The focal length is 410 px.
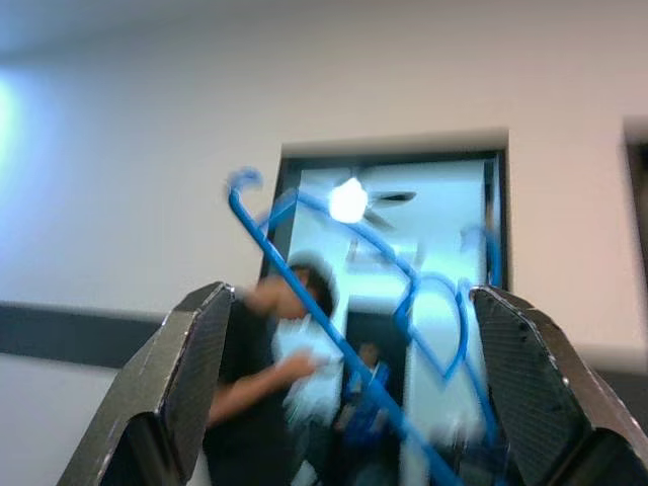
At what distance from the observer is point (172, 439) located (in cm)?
7.1

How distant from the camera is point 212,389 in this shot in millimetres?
90

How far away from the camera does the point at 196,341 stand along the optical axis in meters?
0.08

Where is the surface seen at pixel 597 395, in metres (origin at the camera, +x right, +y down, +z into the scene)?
(0.047, 0.027, 0.071)

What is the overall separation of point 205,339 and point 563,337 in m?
0.07

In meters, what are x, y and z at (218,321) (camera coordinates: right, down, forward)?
(-0.025, 0.018, 0.096)

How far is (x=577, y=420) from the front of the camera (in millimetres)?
68

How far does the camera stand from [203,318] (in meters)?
0.09

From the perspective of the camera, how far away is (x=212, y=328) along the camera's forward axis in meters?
0.09

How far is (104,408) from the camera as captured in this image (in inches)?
2.76

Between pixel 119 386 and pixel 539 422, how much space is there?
0.08m

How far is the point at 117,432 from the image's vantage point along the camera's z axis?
65 mm
